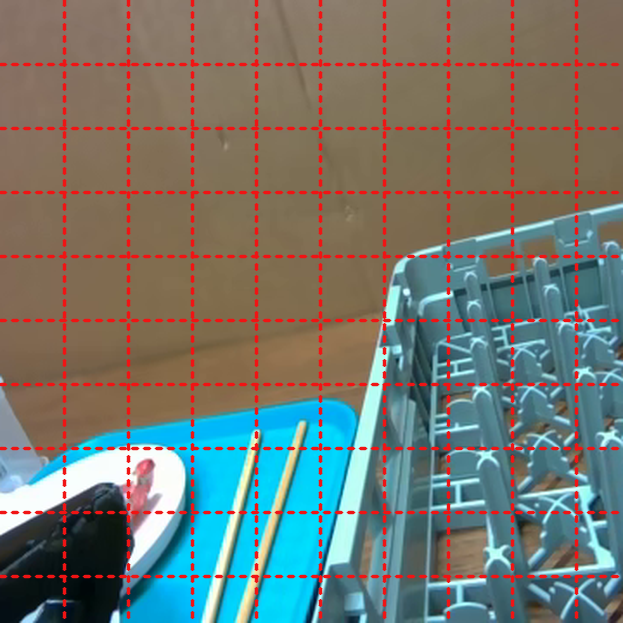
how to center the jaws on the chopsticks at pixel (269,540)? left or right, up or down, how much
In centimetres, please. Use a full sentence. The planar move that aligns the end effector with the chopsticks at pixel (269,540) is 8.1 centimetres to the left and 21.1 centimetres down.
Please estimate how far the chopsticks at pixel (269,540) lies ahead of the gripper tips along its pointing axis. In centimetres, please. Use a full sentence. Measured along the approach axis, the fingertips are short of the chopsticks at pixel (269,540) by 19.0 centimetres.
